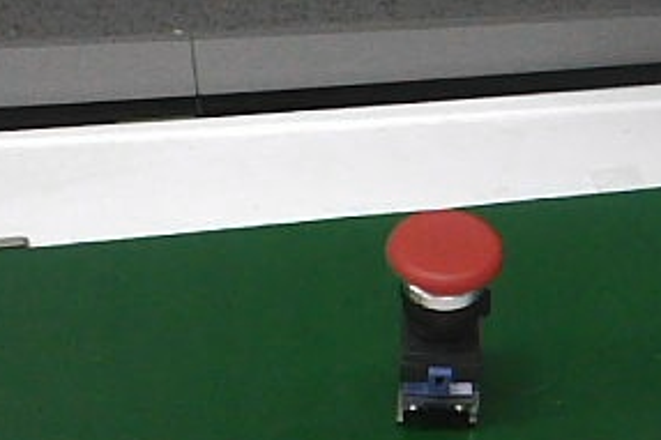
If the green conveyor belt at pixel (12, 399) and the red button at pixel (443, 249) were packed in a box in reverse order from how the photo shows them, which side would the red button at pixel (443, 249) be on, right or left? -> Left
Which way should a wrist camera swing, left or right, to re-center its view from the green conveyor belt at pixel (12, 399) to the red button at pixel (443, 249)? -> Right
